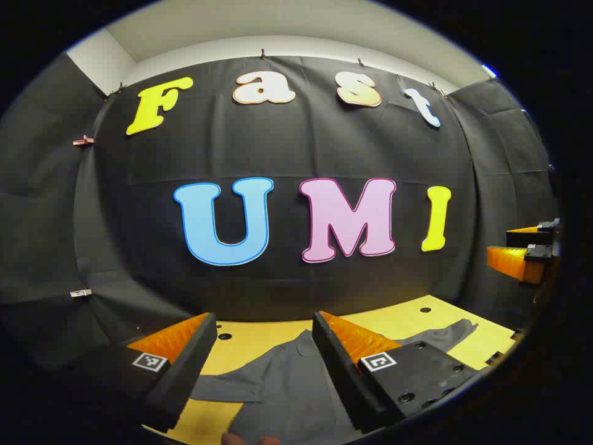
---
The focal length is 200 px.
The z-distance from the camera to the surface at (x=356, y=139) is 65.4 cm.
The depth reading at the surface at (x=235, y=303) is 70.0 cm.
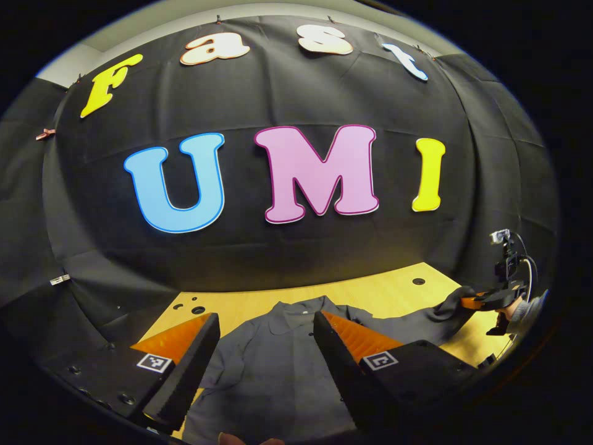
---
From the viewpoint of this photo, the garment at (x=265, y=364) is 36.7 cm away.
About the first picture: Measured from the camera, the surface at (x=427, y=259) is 73.4 cm away.
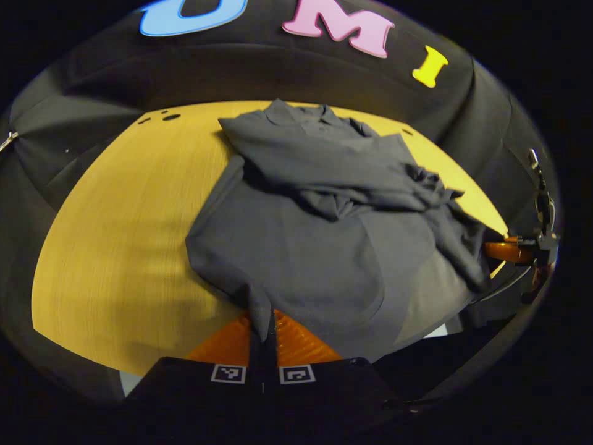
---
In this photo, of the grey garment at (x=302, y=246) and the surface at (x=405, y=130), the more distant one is the surface at (x=405, y=130).
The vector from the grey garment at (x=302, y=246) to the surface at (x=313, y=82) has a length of 63.9 cm.
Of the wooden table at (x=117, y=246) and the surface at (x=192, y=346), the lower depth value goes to the surface at (x=192, y=346).
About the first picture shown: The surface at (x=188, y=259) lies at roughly 61.4 cm from the camera.
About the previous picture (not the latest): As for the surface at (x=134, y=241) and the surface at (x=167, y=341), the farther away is the surface at (x=134, y=241).
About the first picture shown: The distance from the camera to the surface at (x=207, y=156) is 59.1 cm.
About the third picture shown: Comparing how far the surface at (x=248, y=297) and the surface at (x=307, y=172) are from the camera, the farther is the surface at (x=307, y=172).
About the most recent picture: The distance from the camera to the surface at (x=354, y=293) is 18.3 cm.
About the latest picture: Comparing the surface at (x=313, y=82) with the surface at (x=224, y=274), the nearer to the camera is the surface at (x=224, y=274).
